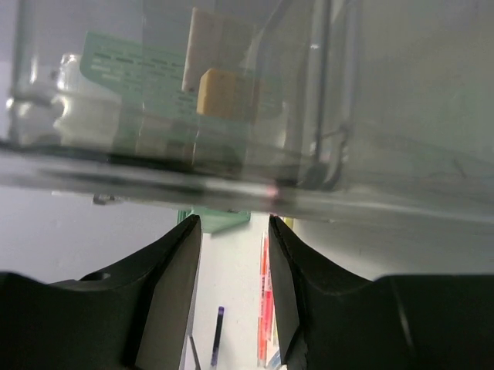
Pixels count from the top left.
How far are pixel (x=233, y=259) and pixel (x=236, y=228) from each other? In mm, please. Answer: 54
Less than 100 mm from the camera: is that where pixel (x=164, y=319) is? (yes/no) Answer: yes
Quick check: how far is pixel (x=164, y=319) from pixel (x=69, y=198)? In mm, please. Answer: 912
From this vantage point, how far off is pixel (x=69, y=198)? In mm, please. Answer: 857
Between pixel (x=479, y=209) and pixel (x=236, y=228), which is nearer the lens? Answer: pixel (x=479, y=209)
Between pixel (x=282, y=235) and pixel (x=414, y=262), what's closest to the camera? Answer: pixel (x=282, y=235)
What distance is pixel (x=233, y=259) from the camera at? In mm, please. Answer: 533
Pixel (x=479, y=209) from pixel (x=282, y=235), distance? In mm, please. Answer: 91
